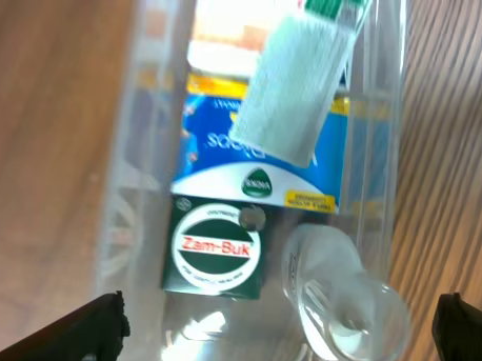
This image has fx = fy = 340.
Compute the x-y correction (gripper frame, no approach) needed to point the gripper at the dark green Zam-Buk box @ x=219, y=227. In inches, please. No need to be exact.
The gripper should go 2 in left and 2 in down.
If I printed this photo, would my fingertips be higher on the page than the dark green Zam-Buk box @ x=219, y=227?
No.
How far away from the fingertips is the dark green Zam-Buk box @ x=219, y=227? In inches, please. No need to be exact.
My estimate: 6 in.
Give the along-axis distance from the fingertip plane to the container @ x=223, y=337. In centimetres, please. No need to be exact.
Approximately 11 cm.
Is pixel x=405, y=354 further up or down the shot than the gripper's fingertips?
Pixel x=405, y=354 is further down in the shot.
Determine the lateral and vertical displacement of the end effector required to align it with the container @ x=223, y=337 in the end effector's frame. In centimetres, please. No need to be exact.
The sideways and vertical offset from the gripper's axis to the container @ x=223, y=337 is 4 cm left and 14 cm down.
